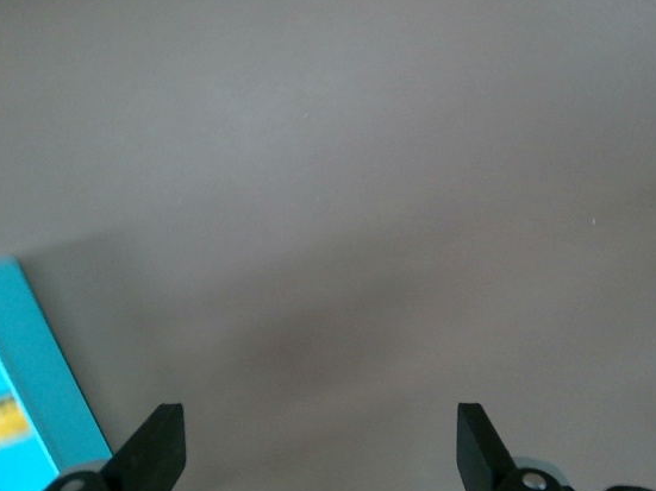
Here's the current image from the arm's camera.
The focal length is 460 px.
From the wrist camera view, is the bin at (19, 338) on the gripper's left side?
[1] No
[2] Yes
Answer:
2
Tell me the along-axis distance from the gripper's tips to the bin at (19, 338).
[1] 0.03 metres
[2] 0.07 metres
[3] 0.27 metres
[4] 0.14 metres
Answer:
3
